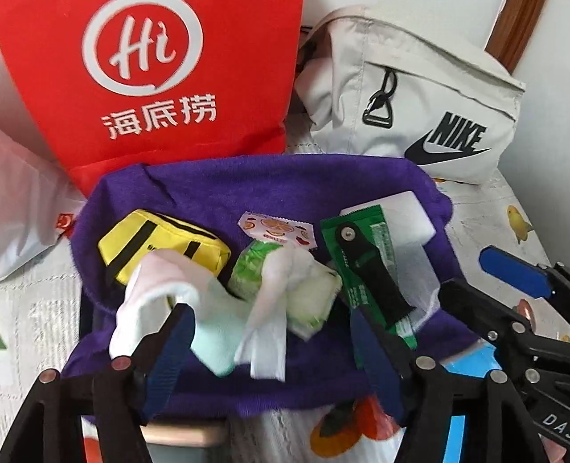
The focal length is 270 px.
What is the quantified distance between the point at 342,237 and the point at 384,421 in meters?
0.163

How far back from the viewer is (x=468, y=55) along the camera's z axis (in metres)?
0.217

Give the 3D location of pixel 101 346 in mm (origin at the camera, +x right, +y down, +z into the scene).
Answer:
(-133, 83, 153)

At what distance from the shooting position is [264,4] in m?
0.135

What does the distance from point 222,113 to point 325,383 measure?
220 millimetres

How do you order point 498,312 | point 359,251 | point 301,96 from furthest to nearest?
1. point 301,96
2. point 359,251
3. point 498,312

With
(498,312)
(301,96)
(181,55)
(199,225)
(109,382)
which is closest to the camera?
(109,382)

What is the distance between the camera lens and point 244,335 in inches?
6.26

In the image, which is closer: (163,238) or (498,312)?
(498,312)

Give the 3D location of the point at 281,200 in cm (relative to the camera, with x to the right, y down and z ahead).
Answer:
(-0.3, -3.0, 26.6)

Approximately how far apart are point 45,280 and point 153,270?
171mm

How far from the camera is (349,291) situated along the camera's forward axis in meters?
0.209

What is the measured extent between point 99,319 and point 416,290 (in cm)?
25.7

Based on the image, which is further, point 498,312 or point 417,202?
point 417,202

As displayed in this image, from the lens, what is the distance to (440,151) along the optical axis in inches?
10.74

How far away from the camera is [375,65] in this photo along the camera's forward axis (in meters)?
0.226

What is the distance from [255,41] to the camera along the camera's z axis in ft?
0.522

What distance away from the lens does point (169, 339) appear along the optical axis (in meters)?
0.084

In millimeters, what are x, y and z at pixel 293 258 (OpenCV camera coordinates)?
(6, 18, 180)

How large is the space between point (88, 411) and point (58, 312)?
19.9 cm

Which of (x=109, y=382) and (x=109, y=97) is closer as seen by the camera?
(x=109, y=382)

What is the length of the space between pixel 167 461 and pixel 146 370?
9.6cm

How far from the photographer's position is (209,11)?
0.128m
